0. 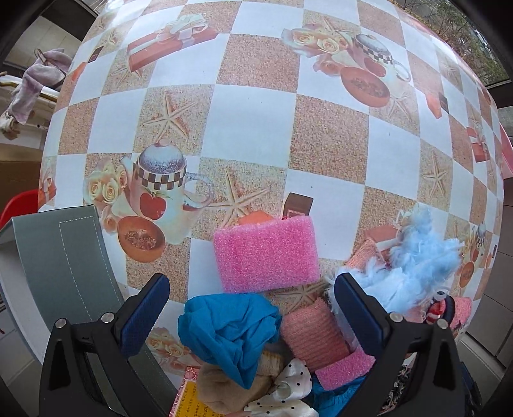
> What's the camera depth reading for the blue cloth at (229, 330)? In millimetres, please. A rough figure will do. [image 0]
100
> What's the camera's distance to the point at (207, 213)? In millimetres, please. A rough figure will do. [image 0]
146
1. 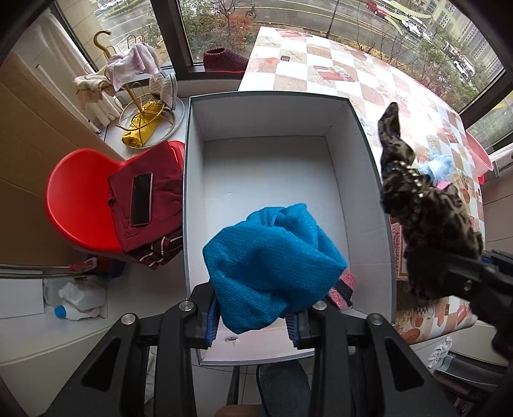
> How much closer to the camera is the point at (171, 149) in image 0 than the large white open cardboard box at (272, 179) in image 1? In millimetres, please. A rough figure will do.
136
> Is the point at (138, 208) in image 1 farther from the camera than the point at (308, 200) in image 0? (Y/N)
Y.
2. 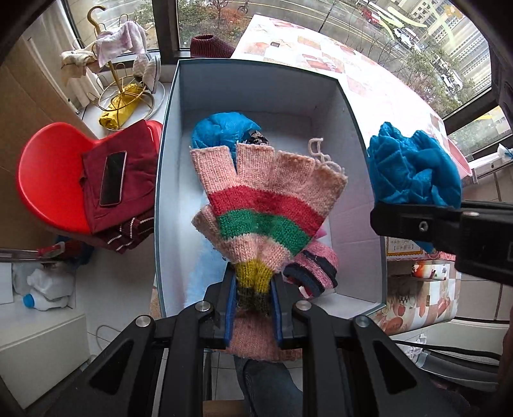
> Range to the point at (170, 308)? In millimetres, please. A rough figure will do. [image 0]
160
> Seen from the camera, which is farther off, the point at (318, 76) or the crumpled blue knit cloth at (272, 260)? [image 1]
point at (318, 76)
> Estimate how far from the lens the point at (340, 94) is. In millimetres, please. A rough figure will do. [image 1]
318
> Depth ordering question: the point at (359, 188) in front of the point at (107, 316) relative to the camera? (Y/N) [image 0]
N.
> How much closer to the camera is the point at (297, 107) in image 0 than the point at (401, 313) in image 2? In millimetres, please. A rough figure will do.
121
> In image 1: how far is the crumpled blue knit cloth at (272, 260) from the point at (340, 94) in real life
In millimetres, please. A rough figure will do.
412
